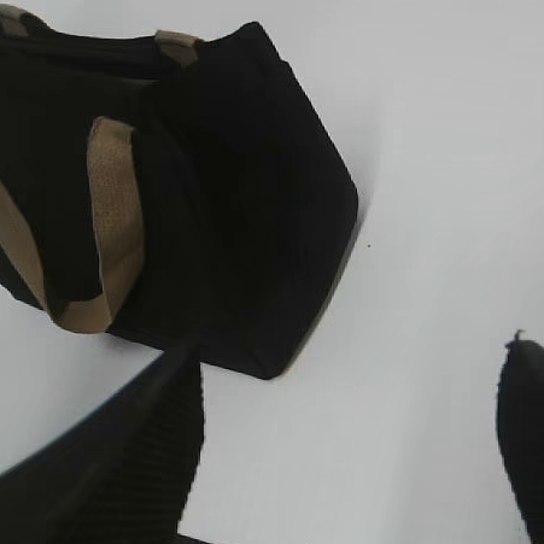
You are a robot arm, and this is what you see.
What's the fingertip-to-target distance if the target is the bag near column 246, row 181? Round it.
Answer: Roughly 9in.
